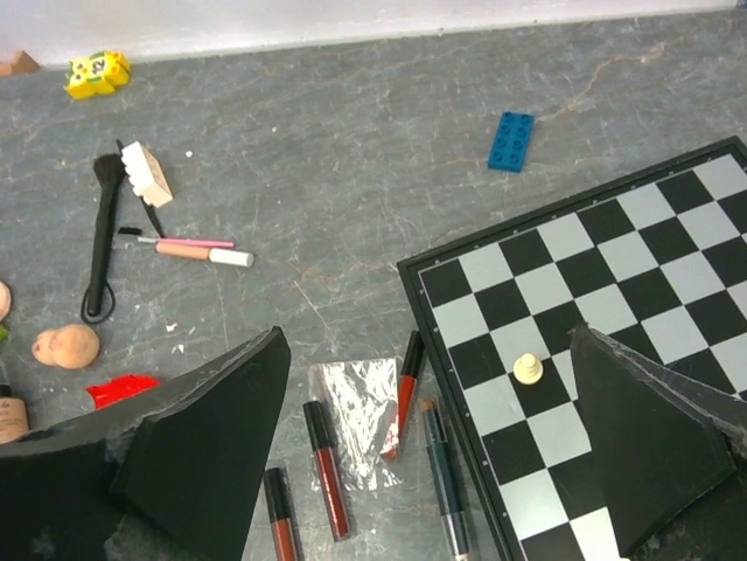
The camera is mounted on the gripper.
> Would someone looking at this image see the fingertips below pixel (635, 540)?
no
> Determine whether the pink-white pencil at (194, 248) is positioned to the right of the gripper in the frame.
no
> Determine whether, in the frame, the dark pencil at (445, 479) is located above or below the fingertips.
below
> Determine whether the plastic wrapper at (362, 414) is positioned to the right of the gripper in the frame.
no
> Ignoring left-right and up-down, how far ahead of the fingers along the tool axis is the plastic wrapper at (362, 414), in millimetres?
83
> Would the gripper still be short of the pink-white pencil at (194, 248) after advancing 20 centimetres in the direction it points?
yes
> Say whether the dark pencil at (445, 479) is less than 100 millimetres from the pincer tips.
no
